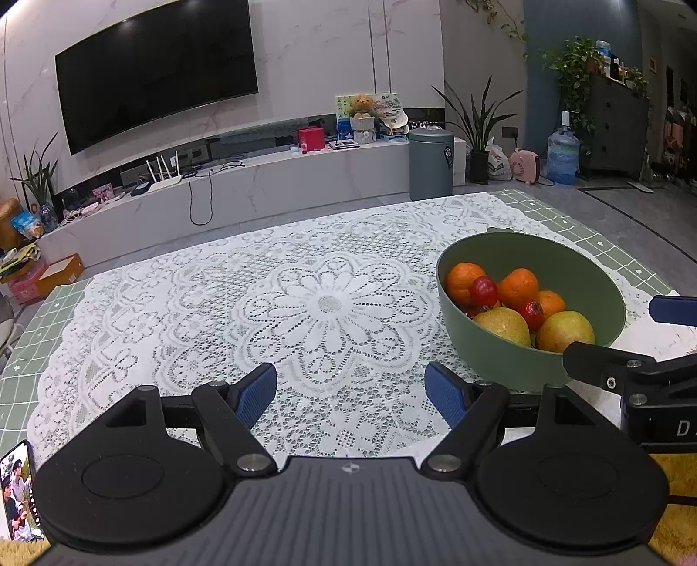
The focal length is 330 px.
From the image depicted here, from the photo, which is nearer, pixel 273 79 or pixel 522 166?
pixel 273 79

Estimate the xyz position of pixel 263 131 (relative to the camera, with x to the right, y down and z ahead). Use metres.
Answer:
(-0.523, -0.969, 1.761)

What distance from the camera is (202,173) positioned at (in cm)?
159.1

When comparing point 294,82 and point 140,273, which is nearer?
point 140,273

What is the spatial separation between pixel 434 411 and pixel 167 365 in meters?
0.30

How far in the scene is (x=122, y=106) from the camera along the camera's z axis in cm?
127.3

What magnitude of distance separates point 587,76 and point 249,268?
2.91 metres

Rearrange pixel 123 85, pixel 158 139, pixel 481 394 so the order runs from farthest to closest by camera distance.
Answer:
1. pixel 158 139
2. pixel 123 85
3. pixel 481 394

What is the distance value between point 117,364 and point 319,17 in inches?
78.42

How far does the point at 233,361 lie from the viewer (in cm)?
33.5

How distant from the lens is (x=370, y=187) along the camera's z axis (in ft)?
6.01

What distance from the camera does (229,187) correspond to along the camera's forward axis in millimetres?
1607

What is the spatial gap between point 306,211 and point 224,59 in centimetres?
101.7

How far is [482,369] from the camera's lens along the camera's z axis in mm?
259

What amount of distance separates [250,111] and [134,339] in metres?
1.70

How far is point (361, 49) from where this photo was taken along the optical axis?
5.135 ft

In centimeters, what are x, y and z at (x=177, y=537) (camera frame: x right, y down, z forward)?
(-2.9, 4.1, 3.7)

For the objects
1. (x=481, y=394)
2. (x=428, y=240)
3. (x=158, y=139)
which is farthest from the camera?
(x=158, y=139)

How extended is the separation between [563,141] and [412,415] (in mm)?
2552

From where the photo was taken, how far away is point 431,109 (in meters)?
1.89

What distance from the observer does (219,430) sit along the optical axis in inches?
2.85

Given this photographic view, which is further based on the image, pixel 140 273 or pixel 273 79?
pixel 273 79

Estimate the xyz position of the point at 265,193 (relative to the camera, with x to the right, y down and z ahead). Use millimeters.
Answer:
(-460, -533, 1681)
